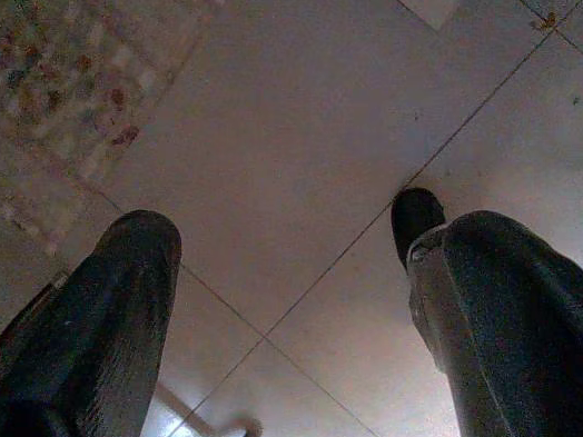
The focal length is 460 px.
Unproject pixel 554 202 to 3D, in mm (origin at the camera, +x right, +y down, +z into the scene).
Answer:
(329, -20, 570)

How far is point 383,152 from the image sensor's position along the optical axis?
0.605 metres

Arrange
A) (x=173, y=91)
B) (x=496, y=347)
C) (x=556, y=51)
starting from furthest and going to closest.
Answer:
(x=173, y=91) > (x=556, y=51) > (x=496, y=347)

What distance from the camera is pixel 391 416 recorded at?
0.650 meters

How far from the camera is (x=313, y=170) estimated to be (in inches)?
24.67

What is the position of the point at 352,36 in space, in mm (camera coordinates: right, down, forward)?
(79, -238, 589)

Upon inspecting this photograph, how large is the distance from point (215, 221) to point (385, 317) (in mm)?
278

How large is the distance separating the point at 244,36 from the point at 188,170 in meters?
0.205

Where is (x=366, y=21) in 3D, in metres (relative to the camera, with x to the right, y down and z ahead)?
(0.097, -0.254, 0.582)

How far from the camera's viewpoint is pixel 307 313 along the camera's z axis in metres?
0.655

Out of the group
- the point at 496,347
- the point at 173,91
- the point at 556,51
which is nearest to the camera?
the point at 496,347

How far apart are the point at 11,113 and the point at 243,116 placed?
397 millimetres

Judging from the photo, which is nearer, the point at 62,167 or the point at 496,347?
the point at 496,347

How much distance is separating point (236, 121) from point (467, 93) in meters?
0.308

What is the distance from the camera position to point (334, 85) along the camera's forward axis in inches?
23.75

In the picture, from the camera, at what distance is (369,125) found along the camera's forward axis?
603 millimetres

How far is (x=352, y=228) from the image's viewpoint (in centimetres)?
62.7

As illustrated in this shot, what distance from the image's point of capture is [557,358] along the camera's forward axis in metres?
0.065

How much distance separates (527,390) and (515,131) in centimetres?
57.1

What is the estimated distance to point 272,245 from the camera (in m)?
0.653

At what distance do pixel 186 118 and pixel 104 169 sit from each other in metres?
0.161

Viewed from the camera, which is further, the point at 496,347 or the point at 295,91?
the point at 295,91

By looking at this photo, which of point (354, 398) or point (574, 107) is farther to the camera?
point (354, 398)
